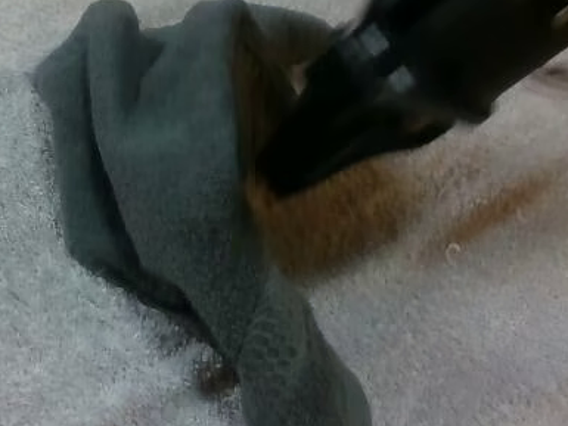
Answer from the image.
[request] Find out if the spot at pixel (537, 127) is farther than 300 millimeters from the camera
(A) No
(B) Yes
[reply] (B)
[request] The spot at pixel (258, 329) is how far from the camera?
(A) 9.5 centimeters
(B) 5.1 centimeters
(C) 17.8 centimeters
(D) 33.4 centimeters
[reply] (D)
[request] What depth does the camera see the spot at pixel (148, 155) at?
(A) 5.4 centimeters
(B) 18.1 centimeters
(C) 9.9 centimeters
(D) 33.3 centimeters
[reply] (D)
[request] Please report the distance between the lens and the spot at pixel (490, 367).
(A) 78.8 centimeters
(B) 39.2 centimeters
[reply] (B)
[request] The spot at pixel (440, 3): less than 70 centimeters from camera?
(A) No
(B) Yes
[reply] (B)
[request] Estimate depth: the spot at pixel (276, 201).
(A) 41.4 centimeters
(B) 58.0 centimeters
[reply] (A)
